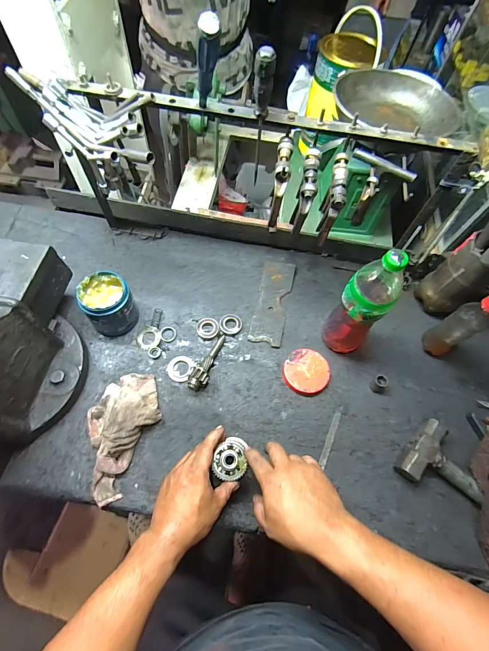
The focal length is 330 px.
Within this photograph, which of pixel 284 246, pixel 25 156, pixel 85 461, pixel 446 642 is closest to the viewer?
pixel 446 642

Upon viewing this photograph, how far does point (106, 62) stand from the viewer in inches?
33.66

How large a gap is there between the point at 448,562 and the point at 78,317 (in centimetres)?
80.7

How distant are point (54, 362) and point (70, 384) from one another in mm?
53

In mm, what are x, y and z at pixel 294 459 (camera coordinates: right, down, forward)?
(72, 195, 474)

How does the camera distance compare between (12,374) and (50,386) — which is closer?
(12,374)

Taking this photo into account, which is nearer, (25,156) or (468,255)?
(468,255)

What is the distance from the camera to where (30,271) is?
536 millimetres

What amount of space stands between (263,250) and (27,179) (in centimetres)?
80.8

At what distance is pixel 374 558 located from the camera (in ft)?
1.14

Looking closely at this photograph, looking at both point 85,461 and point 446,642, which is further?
point 85,461

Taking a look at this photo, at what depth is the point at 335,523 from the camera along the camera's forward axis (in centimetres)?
37.8

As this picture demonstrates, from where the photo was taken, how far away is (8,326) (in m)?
0.47

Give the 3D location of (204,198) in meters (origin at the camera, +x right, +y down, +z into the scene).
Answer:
(-0.114, -0.366, 0.937)

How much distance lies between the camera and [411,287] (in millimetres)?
750

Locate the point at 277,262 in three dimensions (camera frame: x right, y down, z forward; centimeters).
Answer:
(7.6, -14.6, 75.7)

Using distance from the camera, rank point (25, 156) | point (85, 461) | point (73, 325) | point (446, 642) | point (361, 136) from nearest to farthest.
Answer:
point (446, 642) < point (361, 136) < point (85, 461) < point (73, 325) < point (25, 156)

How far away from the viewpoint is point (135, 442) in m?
0.57

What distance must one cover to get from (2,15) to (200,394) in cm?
76.2

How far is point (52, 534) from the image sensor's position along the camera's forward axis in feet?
3.84

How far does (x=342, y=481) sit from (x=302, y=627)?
0.690ft

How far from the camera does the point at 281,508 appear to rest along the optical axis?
1.330 feet

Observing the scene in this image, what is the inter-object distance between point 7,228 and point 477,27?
4.377ft
